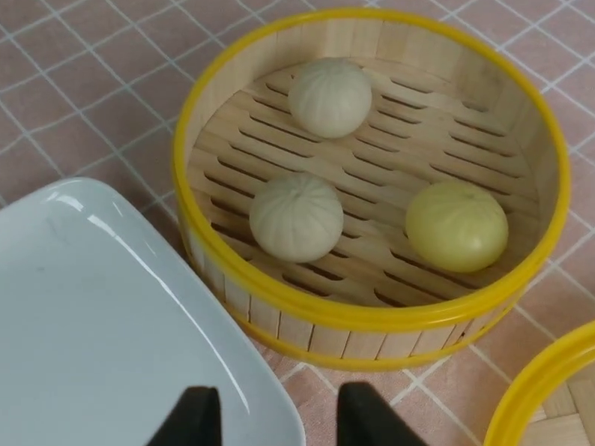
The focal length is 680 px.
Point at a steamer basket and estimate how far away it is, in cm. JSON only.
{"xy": [362, 312], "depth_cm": 33.5}
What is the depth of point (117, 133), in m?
0.480
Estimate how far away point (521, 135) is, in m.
0.423
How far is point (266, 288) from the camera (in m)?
0.344
